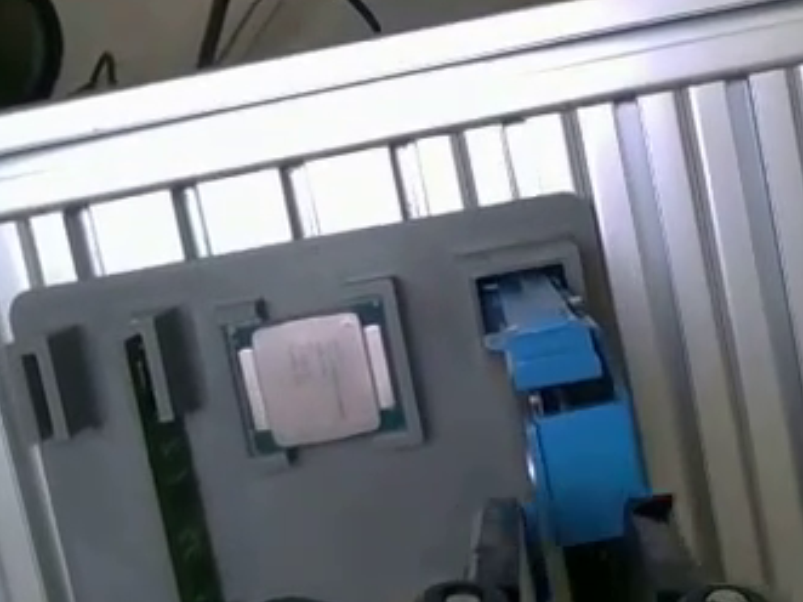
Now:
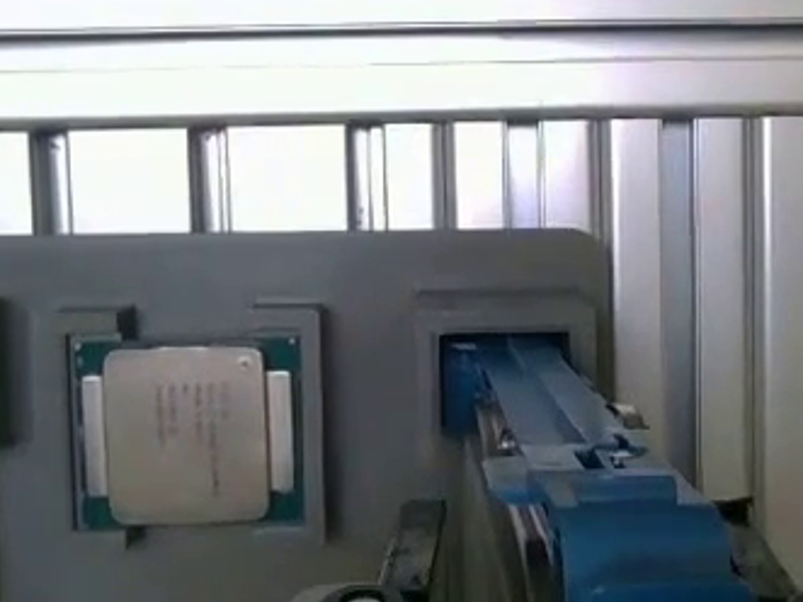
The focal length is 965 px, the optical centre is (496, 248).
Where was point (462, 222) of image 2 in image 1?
[481, 200]
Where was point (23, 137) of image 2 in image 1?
[166, 193]
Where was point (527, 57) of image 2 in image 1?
[508, 74]
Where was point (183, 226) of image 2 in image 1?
[286, 237]
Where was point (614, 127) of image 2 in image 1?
[580, 113]
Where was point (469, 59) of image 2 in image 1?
[467, 83]
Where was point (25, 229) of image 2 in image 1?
[179, 257]
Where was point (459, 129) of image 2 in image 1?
[469, 135]
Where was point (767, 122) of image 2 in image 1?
[692, 90]
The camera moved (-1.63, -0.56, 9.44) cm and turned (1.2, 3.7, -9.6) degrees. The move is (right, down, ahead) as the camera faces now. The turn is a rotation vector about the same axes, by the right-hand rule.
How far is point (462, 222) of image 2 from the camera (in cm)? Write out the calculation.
Same point in image 1: (481, 200)
Lens distortion: small
Corrected for the turn = (481, 200) rotated by (-1.2, -3.7, 9.6) degrees = (425, 213)
Shift in x = 425 - 462 = -37 px
Pixels from centre = 425 - 496 = -71 px
Depth = (focal length * move right - pixels from centre * move ahead) / shift = (965 * (-1.63) - (-71) * 9.44) / (-37) = (-1572.95 - (-670.24)) / (-37) = -902.71 / (-37) = 24.4 cm
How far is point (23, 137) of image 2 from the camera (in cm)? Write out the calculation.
Same point in image 1: (166, 193)
Lens distortion: small
Corrected for the turn = (166, 193) rotated by (-1.2, -3.7, 9.6) degrees = (108, 151)
Shift in x = 108 - 23 = 85 px
Pixels from centre = 108 - 496 = -388 px
Depth = (focal length * move right - pixels from centre * move ahead) / shift = (965 * (-1.63) - (-388) * 9.44) / 85 = (-1572.95 - (-3662.72)) / 85 = 2089.77 / 85 = 24.6 cm
